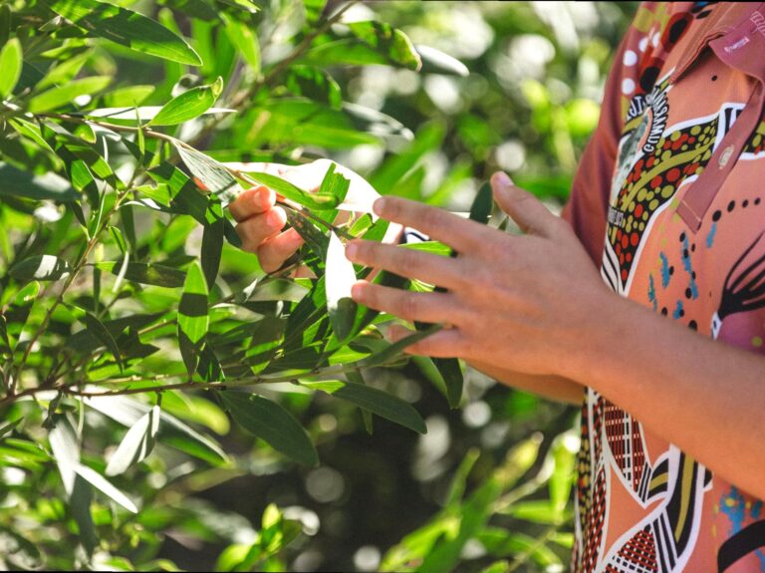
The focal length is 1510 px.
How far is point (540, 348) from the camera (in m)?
0.871
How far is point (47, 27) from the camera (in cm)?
90.2
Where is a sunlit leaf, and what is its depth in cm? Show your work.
Pixel: (375, 403)
Edges: (304, 382), (424, 423)
Size in pixels = sqrt((424 - 304)^2 + (423 - 382)^2) = 127 px
Actual size ≈ 7.8 cm
Depth = focal length * actual size / size in pixels = 1510 * 7.8 / 127 = 92.7 cm
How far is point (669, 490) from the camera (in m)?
1.006
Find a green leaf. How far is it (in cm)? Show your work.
Pixel: (141, 114)
Edges: (84, 114), (233, 110)
Size in pixels = sqrt((233 - 84)^2 + (114 - 110)^2) = 149 px
Actual size ≈ 9.0 cm
Depth = focal length * actual size / size in pixels = 1510 * 9.0 / 149 = 91.2 cm
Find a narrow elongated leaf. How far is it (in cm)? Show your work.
Pixel: (166, 427)
Edges: (88, 398), (227, 457)
Size in pixels = sqrt((227 - 88)^2 + (457 - 398)^2) = 151 px
Actual size ≈ 10.6 cm
Depth = focal length * actual size / size in pixels = 1510 * 10.6 / 151 = 106.0 cm
